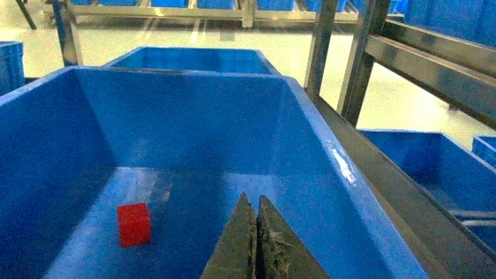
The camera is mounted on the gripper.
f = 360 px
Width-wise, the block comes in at 3.7 centimeters.
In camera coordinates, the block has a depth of 41.1 centimeters.
